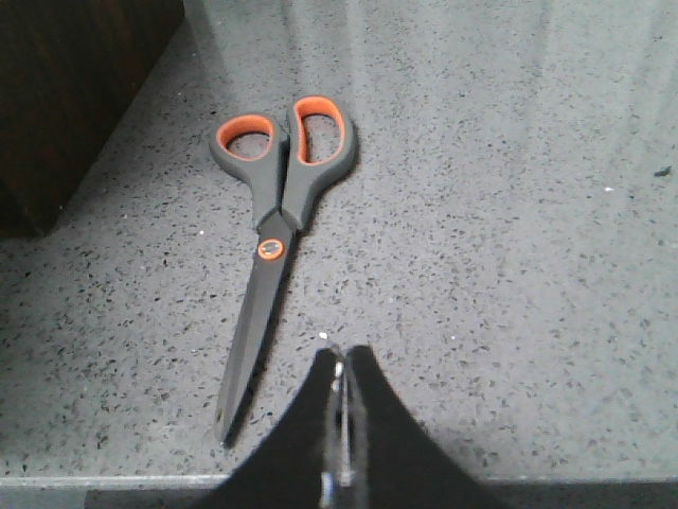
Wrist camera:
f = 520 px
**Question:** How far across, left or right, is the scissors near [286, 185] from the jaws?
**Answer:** 1.0 inches to the left

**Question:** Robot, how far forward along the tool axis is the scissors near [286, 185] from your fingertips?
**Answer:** 5.7 inches

